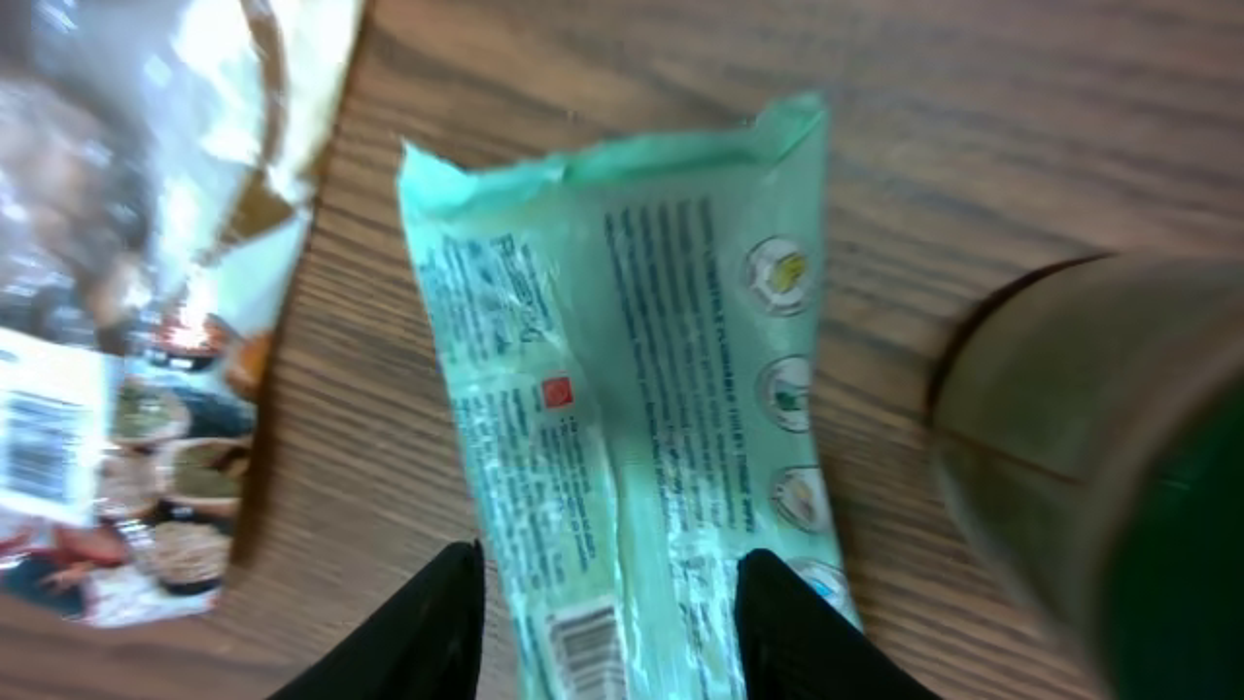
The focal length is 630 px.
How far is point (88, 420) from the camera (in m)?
0.126
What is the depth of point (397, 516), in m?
0.150
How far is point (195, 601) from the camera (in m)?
0.142
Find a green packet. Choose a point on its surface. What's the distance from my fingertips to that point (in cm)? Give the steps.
Where the fingertips would meet: at (615, 579), depth ≈ 9.5 cm
Green packet: at (642, 389), depth ≈ 11.2 cm
Ahead = object depth - fingertip depth = 11.2 - 9.5 = 1.7 cm
Right of the fingertips ≈ 0.5 cm
Down from the fingertips ≈ -2.7 cm
Total distance = √(ahead² + right² + down²) = √(1.7² + 0.5² + (-2.7)²) = 3.2 cm
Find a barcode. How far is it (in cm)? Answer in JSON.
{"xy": [589, 642], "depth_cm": 12.4}
